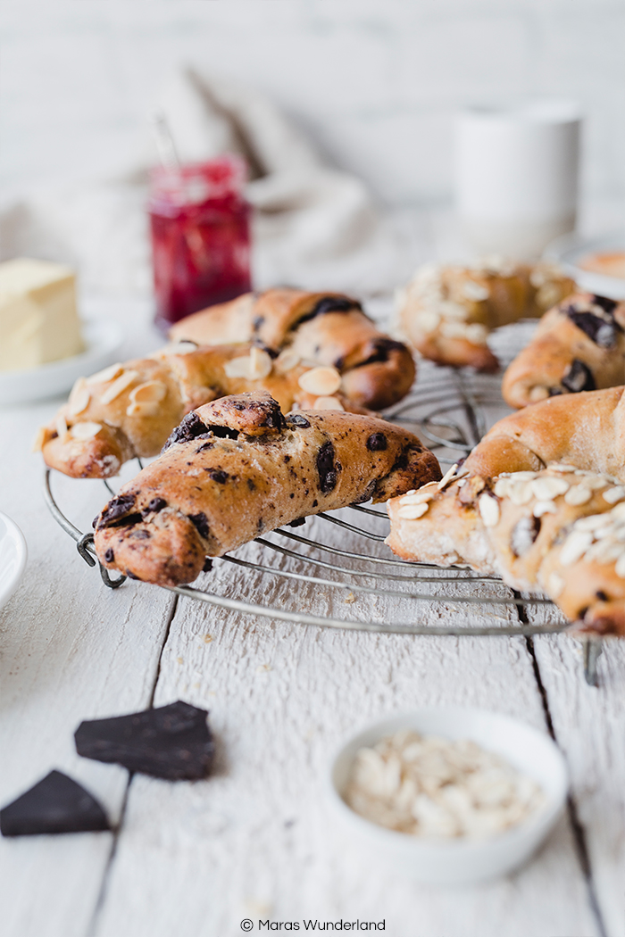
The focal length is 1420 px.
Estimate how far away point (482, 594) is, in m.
0.467
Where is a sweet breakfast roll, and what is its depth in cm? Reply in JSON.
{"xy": [249, 482], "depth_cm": 45.4}
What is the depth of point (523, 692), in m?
0.426
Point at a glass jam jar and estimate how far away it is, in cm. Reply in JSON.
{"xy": [199, 236], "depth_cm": 74.0}
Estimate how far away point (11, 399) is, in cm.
64.5
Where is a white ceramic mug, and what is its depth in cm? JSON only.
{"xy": [517, 175], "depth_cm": 79.5}
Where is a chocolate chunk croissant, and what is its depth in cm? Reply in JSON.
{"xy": [250, 360], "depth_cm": 55.8}
